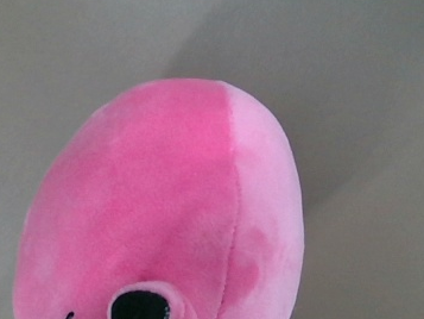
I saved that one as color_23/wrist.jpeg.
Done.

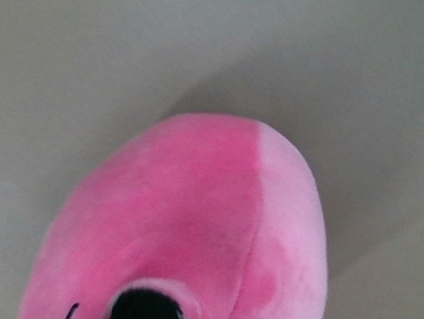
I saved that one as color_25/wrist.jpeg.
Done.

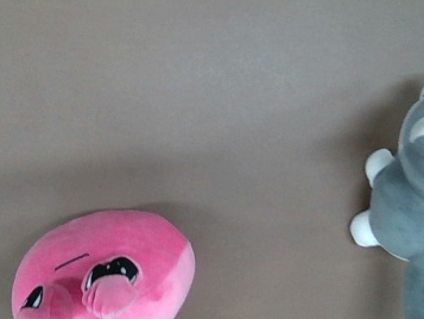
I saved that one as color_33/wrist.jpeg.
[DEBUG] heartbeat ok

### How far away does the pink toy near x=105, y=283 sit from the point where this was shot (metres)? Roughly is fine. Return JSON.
{"value_m": 0.34}

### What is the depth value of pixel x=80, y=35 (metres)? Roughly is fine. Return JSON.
{"value_m": 0.50}

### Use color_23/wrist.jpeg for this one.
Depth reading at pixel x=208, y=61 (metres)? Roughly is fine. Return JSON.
{"value_m": 0.34}

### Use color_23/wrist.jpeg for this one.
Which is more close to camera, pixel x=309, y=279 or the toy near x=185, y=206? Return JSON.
{"value": "toy near x=185, y=206"}

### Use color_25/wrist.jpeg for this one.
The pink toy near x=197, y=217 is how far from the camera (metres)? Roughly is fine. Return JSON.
{"value_m": 0.17}

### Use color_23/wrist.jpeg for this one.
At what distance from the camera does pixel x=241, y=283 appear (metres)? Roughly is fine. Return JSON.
{"value_m": 0.17}

